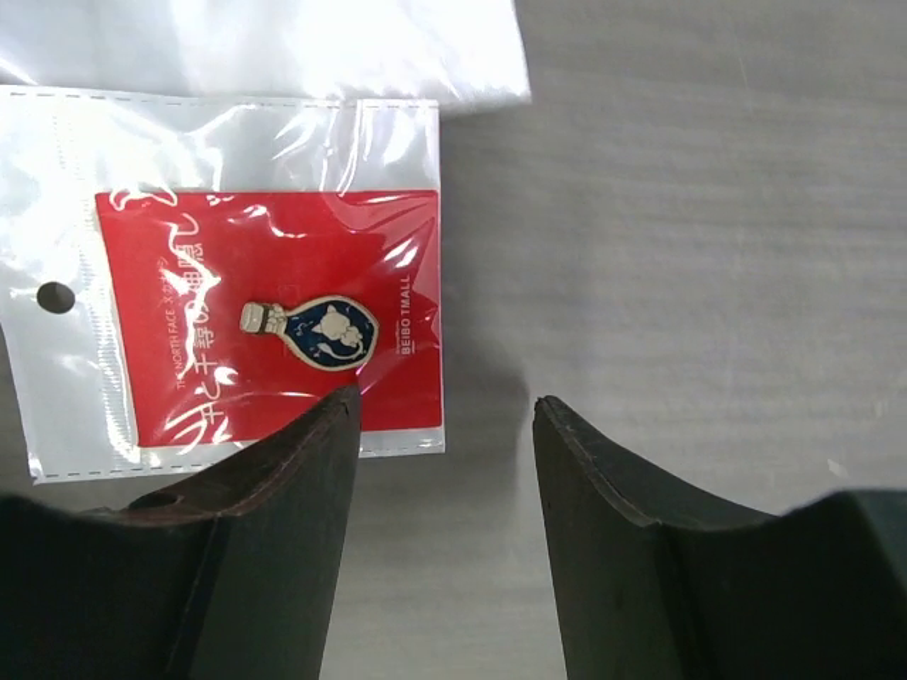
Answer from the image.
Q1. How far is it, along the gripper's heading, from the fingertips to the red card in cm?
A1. 1.1

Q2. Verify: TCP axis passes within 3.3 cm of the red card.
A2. no

